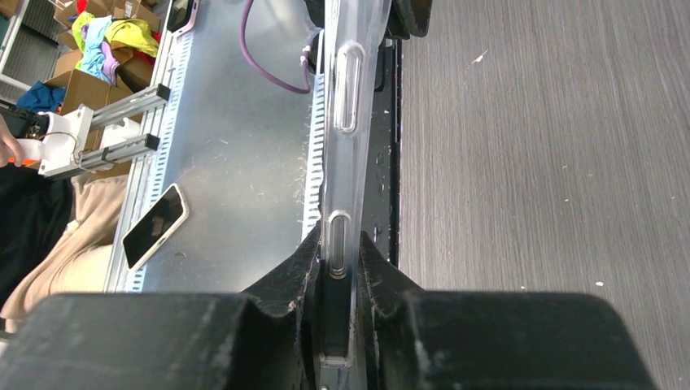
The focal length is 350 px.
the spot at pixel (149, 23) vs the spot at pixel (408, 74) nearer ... the spot at pixel (408, 74)
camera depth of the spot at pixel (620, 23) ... 36.1 centimetres
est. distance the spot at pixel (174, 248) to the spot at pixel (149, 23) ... 238.8 centimetres
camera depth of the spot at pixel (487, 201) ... 37.8 centimetres
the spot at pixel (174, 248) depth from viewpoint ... 60.0 centimetres
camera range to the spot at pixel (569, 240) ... 33.2 centimetres
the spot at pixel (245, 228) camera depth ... 53.3 centimetres
